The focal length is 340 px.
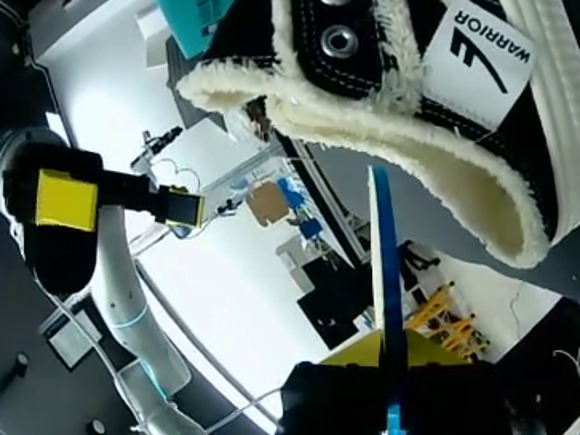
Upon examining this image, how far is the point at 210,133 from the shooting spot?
9.998 feet

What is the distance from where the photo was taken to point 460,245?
282mm

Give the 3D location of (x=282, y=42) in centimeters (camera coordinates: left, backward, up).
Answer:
(0.5, -8.7, 4.9)

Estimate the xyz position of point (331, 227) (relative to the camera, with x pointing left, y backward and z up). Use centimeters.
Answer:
(-17.7, -143.1, -4.5)

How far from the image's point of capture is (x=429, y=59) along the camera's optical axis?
8.8cm

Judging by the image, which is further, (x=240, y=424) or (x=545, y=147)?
(x=240, y=424)

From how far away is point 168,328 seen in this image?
3430mm

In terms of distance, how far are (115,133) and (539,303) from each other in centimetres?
375.4

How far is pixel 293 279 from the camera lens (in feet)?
11.246

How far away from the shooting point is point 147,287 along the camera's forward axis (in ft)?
10.928

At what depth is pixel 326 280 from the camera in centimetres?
286.7

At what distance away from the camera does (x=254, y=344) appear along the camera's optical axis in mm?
3588

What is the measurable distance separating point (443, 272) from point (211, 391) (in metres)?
2.950

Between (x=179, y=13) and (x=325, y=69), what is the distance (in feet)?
1.534

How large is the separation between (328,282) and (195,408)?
8.257 ft

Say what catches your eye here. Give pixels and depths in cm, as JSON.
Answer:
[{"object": "insole", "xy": [385, 250], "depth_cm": 9.5}, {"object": "shoe", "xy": [406, 34], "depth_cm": 8.6}]

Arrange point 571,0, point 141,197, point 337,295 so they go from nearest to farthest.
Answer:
point 571,0 → point 141,197 → point 337,295

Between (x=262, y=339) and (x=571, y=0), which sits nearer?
(x=571, y=0)
